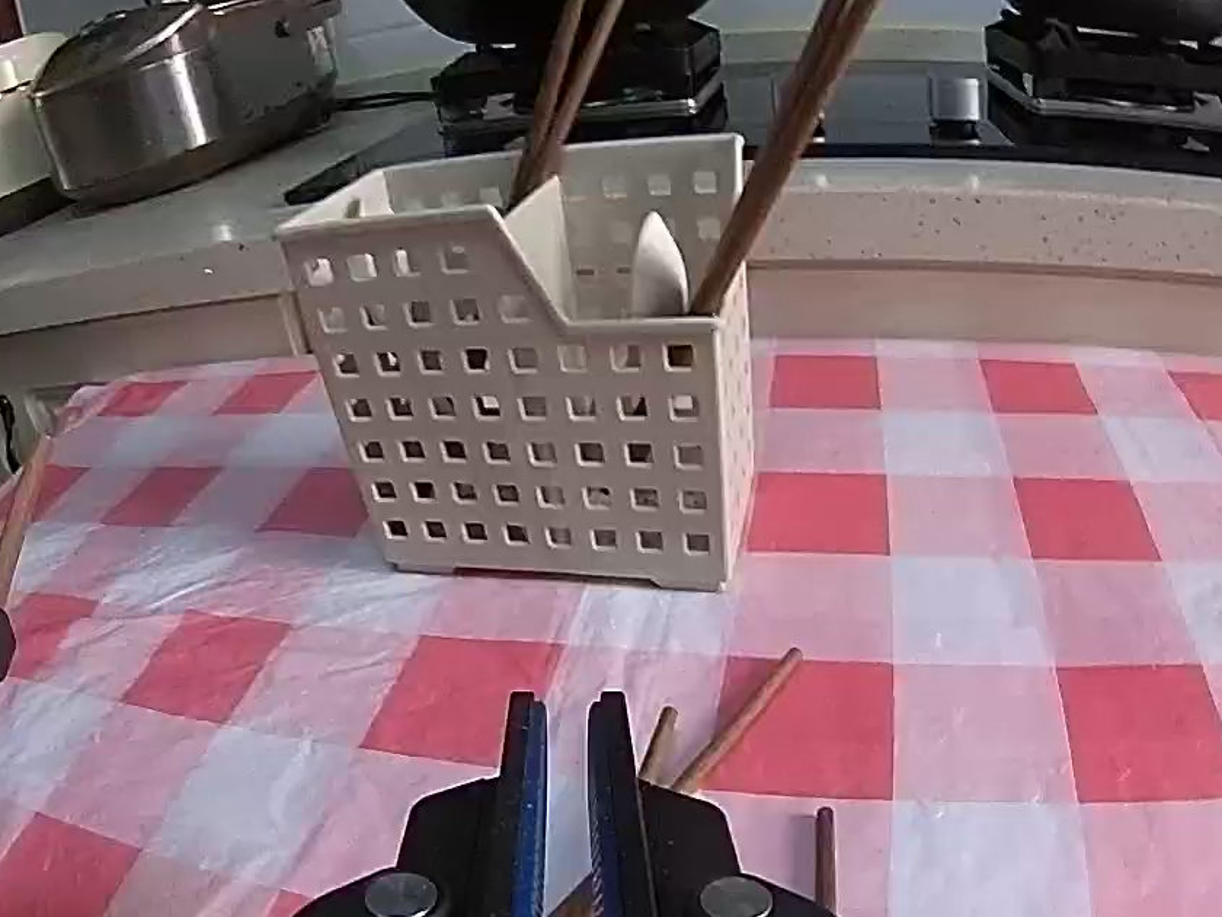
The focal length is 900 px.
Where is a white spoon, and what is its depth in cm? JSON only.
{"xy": [656, 265], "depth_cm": 26.2}
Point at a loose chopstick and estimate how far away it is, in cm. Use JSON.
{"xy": [725, 740], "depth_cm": 25.9}
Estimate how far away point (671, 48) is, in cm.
61.5
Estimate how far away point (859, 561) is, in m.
0.33
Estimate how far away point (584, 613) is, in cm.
32.5
